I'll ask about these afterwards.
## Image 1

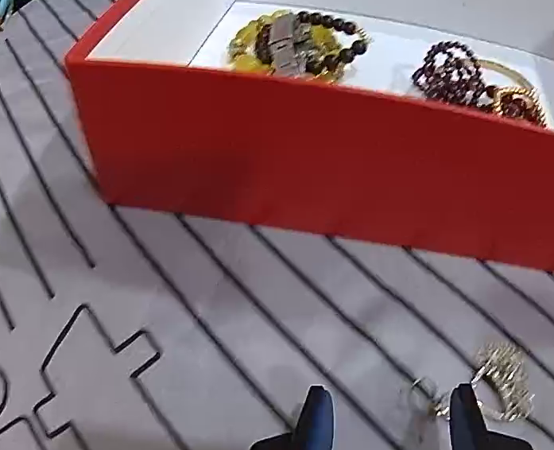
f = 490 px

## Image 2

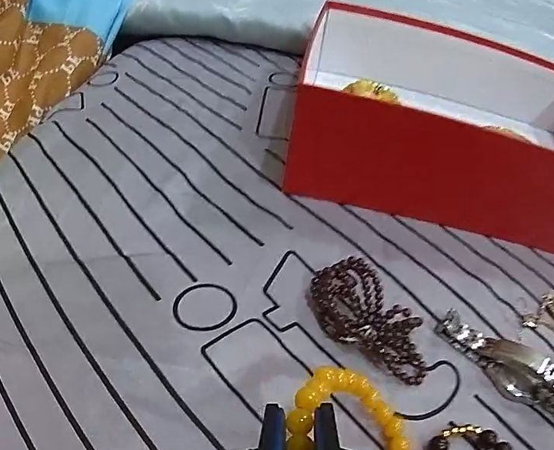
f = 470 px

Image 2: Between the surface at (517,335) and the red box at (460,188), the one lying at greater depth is the red box at (460,188).
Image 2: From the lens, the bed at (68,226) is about 21.9 cm away.
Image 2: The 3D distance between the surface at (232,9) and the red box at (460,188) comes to 26.6 cm.
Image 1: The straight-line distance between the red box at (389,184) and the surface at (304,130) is 3.2 cm.
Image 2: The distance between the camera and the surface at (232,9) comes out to 38.7 cm.
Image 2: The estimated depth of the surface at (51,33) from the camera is 36.0 cm.
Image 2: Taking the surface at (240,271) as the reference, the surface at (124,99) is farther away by 11.0 cm.
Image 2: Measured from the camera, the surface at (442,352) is 19.1 cm away.
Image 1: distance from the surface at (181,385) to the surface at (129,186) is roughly 7.5 cm
